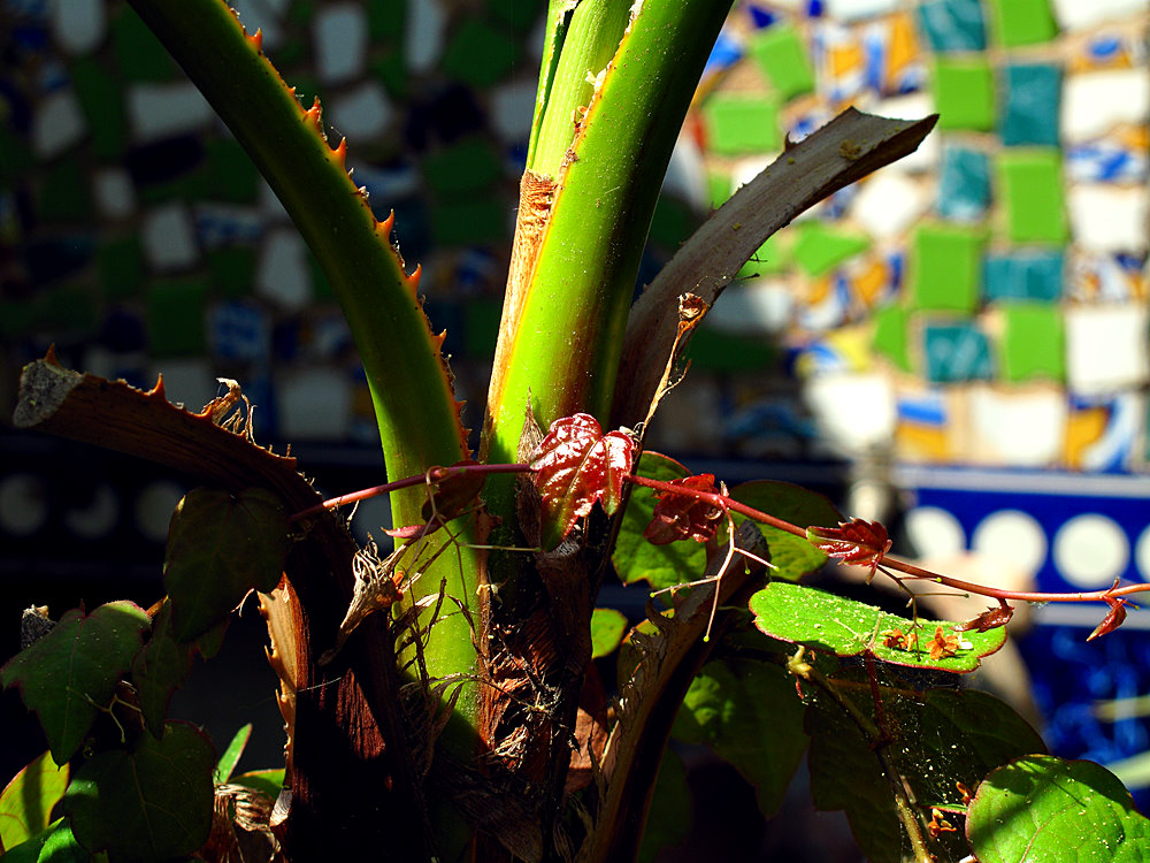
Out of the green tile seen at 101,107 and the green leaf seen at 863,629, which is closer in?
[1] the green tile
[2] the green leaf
2
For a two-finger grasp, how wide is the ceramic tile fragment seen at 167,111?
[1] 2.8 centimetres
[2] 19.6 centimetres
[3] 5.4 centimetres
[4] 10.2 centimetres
1
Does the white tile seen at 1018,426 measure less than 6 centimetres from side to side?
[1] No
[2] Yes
2
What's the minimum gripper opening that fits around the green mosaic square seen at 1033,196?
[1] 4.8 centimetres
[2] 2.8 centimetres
2
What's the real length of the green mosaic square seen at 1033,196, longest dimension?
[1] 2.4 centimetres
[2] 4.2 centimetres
2
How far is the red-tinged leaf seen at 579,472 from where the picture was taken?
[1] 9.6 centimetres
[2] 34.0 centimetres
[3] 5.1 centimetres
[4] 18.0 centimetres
2
